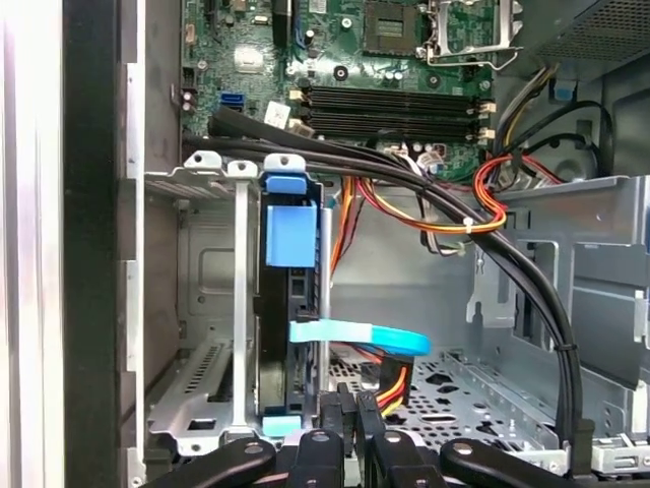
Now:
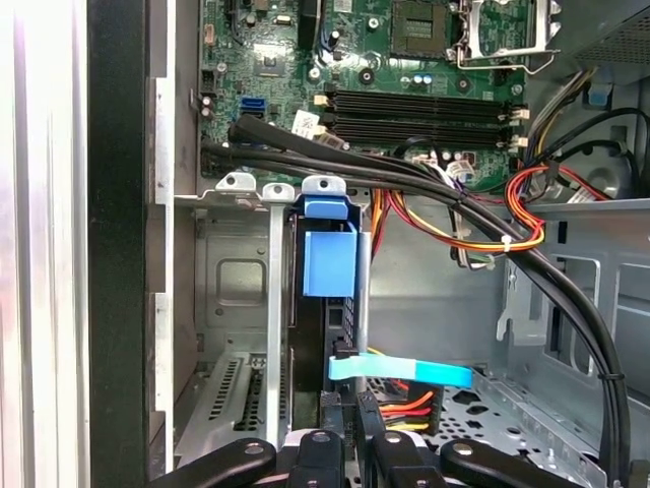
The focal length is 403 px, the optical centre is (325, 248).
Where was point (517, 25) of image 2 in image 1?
[484, 25]
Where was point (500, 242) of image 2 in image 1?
[462, 224]
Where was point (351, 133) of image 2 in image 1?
[326, 127]
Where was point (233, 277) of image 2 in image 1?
[214, 266]
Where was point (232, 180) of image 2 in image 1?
[199, 158]
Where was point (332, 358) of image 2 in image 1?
[293, 322]
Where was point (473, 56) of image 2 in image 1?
[442, 53]
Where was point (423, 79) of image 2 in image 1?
[394, 76]
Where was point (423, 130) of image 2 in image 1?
[394, 124]
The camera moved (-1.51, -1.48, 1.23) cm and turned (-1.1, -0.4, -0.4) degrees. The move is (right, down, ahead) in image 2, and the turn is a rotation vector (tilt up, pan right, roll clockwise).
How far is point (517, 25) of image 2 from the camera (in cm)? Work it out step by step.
Same point in image 1: (484, 25)
Lens distortion: small
Without the rotation = (484, 25) rotated by (1.1, 0.4, 0.4) degrees = (491, 15)
Shift in x = 491 - 517 = -26 px
Pixels from centre = 491 - 325 = 166 px
Depth = (focal length * move right - pixels from centre * move ahead) / shift = (403 * (-1.51) - 166 * 1.23) / (-26) = (-608.53 - 204.18) / (-26) = -812.71 / (-26) = 31.3 cm
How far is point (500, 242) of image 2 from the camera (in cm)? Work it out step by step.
Same point in image 1: (462, 224)
Lens distortion: small
Without the rotation = (462, 224) rotated by (1.1, 0.4, 0.4) degrees = (466, 217)
Shift in x = 466 - 500 = -34 px
Pixels from centre = 466 - 325 = 141 px
Depth = (focal length * move right - pixels from centre * move ahead) / shift = (403 * (-1.51) - 141 * 1.23) / (-34) = (-608.53 - 173.43) / (-34) = -781.96 / (-34) = 23.0 cm
